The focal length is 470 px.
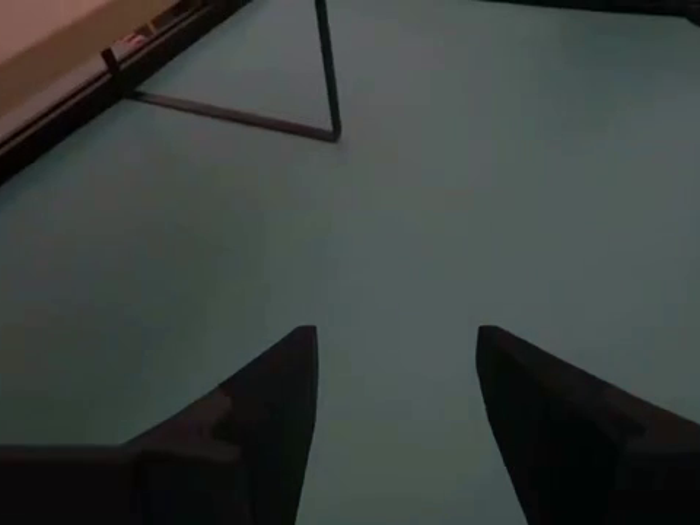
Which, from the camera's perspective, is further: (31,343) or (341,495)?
(31,343)

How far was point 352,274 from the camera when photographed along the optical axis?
25.9 centimetres

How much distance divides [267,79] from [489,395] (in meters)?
0.371

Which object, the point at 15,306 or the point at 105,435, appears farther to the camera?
the point at 15,306

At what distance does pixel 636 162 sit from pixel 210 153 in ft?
0.942

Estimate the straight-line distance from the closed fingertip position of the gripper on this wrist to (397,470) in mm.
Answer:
104

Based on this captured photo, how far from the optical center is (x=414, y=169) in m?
0.311

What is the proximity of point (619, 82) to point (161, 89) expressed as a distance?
0.370 m

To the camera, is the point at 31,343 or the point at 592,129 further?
the point at 592,129

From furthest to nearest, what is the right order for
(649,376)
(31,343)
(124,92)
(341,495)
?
1. (124,92)
2. (31,343)
3. (649,376)
4. (341,495)

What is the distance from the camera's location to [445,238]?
271mm

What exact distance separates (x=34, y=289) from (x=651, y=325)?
33.0 cm

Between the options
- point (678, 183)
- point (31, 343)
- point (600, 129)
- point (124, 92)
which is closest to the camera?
point (31, 343)

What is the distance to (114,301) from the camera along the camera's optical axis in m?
0.261

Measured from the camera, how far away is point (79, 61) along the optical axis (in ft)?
0.497

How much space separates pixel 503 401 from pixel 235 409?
2.01 inches

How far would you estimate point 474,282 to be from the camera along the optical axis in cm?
24.9

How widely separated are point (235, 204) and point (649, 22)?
15.22 inches

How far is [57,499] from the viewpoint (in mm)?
36

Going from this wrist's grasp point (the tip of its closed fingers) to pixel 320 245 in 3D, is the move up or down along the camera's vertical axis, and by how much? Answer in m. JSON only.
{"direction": "up", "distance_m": 0.030}

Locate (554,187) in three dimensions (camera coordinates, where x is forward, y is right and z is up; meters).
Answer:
(0.290, 0.127, 0.046)

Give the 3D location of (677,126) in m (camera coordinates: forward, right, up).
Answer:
(0.317, 0.223, 0.093)

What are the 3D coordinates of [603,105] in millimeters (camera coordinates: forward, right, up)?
(338, 183, 113)

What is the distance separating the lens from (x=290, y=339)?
0.098 m

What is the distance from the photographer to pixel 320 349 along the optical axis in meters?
0.231

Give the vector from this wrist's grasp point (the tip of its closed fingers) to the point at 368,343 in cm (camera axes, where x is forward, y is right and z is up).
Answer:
(12.1, -0.2, -1.9)

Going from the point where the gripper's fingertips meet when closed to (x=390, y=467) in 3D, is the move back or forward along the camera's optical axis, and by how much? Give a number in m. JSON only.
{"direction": "forward", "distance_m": 0.082}
